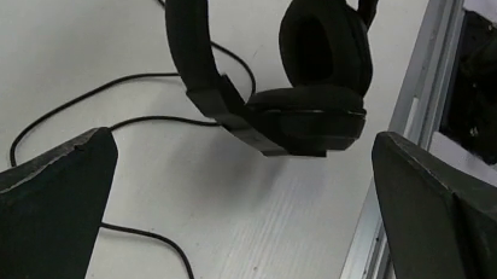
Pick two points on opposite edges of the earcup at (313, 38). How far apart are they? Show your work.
Physical size ≈ 7.1 cm
Endpoints: (280, 34), (369, 47)
Size in the image = √((369 − 280)² + (47 − 34)²) = 90 px
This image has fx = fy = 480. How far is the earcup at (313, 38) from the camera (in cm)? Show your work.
Distance = focal length × physical size / size in the image = 480 × 7.1 / 90 = 37.9 cm
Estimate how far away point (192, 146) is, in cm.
40.2
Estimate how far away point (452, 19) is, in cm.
60.0
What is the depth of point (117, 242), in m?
0.347
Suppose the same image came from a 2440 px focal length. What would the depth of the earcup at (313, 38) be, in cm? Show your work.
Distance = focal length × physical size / size in the image = 2440 × 7.1 / 90 = 192.5 cm
